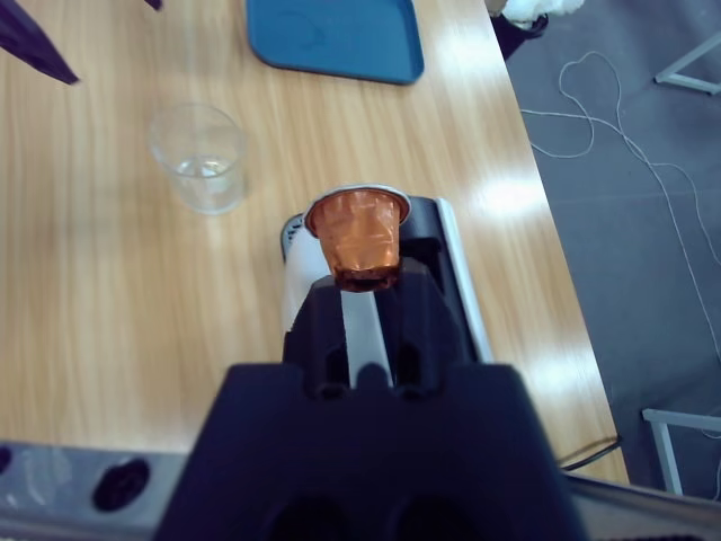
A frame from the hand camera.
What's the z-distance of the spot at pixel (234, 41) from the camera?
It's about 40.3 cm away.
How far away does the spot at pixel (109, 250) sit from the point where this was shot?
Its depth is about 31.7 cm.
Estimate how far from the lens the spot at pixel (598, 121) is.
I'd say 179.1 cm.
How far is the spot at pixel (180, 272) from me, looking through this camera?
33.3 cm or so.
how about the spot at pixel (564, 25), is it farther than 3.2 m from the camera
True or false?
False
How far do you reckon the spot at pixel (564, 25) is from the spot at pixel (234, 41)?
Approximately 228.2 cm.
